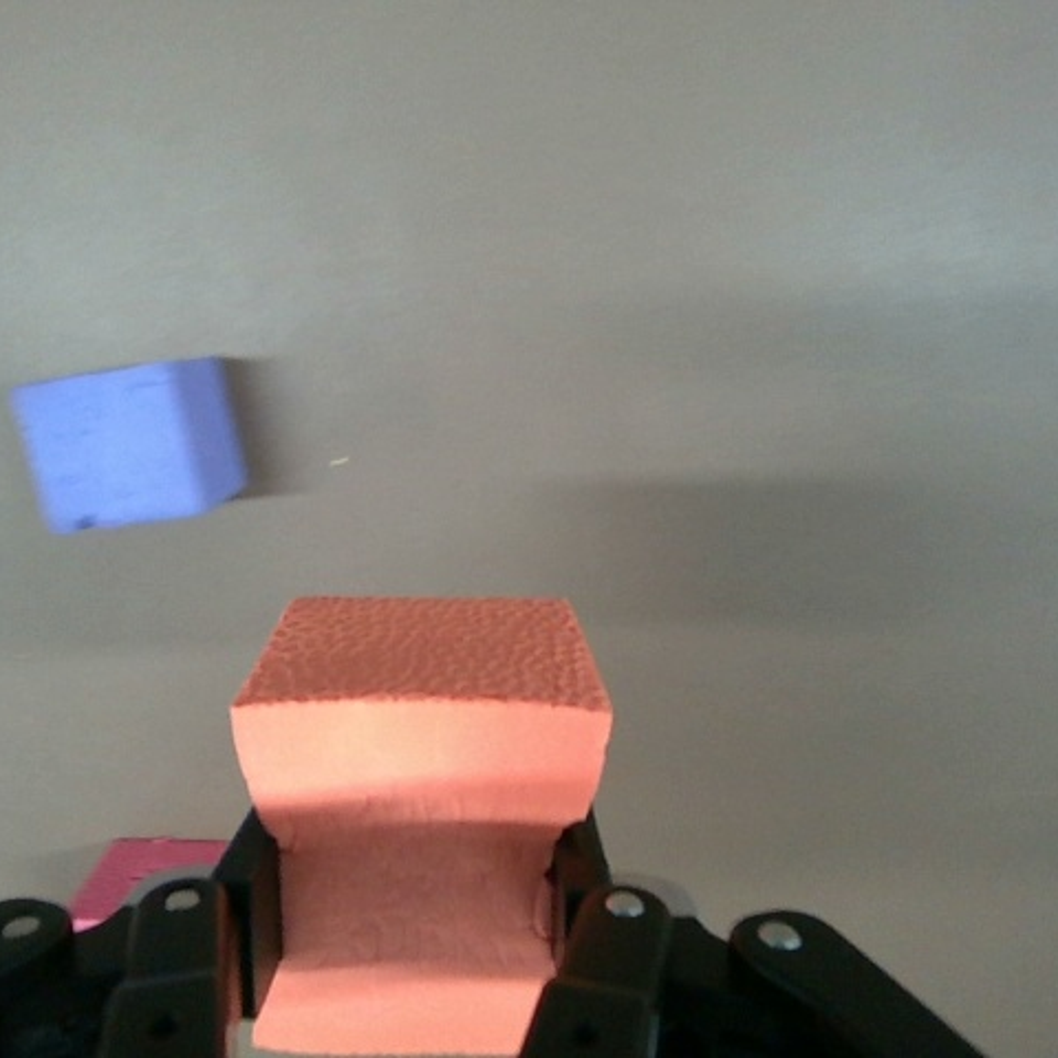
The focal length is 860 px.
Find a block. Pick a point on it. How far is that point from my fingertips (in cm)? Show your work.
Where the fingertips would meet: at (424, 861), depth ≈ 16.4 cm
Block: at (126, 446), depth ≈ 31.6 cm
Forward = object depth − fingertip depth = 31.6 − 16.4 = 15.2 cm
Right of the fingertips ≈ -12.0 cm
Down from the fingertips ≈ -9.6 cm
Total distance = √(forward² + right² + down²) = √(15.2² + (-12.0)² + (-9.6)²) = 21.6 cm
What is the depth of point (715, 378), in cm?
36.5
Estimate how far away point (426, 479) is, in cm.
37.9
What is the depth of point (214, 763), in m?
0.419
